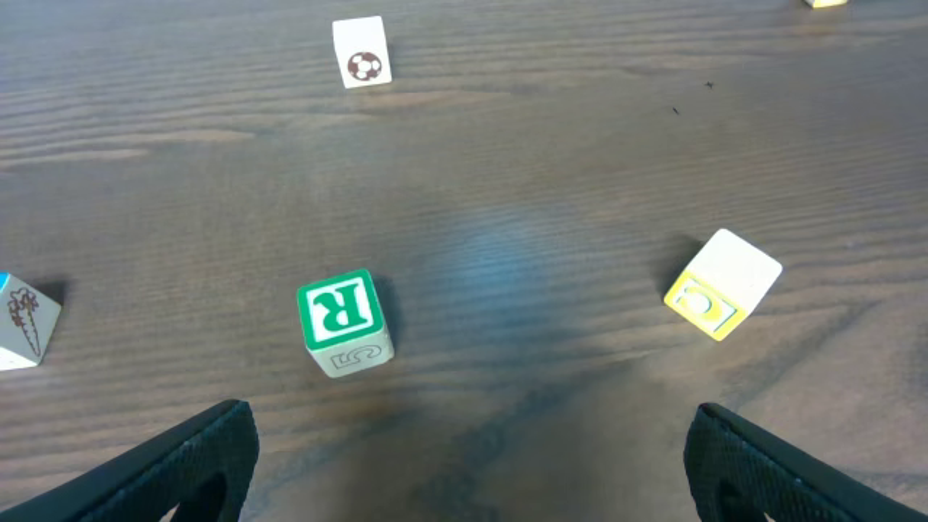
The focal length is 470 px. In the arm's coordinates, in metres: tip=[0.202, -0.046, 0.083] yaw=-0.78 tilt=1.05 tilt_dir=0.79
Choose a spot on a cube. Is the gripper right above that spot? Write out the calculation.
Cube: at (31, 311)
Where the gripper would land: (465, 496)
Offset right in the image ≈ -0.190 m
Offset up in the image ≈ 0.070 m
Image right, in the arm's axes = (cos(yaw), sin(yaw)) = (cos(-0.78), sin(-0.78)) = (0.711, -0.703)
Image up, in the arm's axes = (-sin(yaw), cos(yaw)) = (0.703, 0.711)
Move = offset right * image right + offset up * image up = -0.190 * (0.711, -0.703) + 0.070 * (0.703, 0.711) = (-0.086, 0.183) m
New position = tip + move = (0.202, -0.046) + (-0.086, 0.183) = (0.116, 0.137) m
Length of the move = sqrt((-0.086)^2 + 0.183^2) = 0.202 m
Lined up (within 0.02 m)? 0.202 >= 0.02, so no
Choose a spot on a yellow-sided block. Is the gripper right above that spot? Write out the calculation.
Yellow-sided block: at (711, 311)
Where the gripper would land: (465, 496)
Offset right in the image ≈ 0.103 m
Offset up in the image ≈ 0.069 m
Image right, in the arm's axes = (cos(yaw), sin(yaw)) = (cos(-0.78), sin(-0.78)) = (0.711, -0.703)
Image up, in the arm's axes = (-sin(yaw), cos(yaw)) = (0.703, 0.711)
Move = offset right * image right + offset up * image up = 0.103 * (0.711, -0.703) + 0.069 * (0.703, 0.711) = (0.122, -0.023) m
New position = tip + move = (0.202, -0.046) + (0.122, -0.023) = (0.324, -0.069) m
Length of the move = sqrt(0.122^2 + (-0.023)^2) = 0.124 m
Lined up (within 0.02 m)? 0.124 >= 0.02, so no
